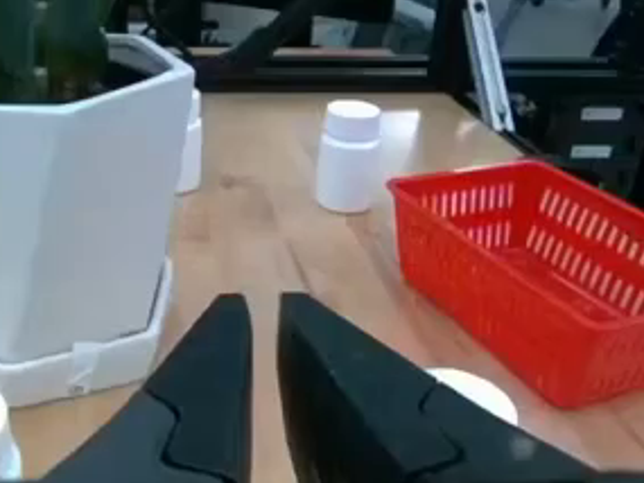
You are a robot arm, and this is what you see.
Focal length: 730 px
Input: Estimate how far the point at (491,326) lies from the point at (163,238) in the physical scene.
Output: It's about 17.0 cm.
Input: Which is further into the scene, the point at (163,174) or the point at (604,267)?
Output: My answer is the point at (604,267).
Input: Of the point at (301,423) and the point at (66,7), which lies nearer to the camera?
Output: the point at (301,423)
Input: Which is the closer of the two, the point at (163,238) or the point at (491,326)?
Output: The point at (163,238) sits closer.
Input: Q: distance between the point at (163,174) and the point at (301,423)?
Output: Looks like 22.7 cm.
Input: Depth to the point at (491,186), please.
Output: About 46.3 cm from the camera.
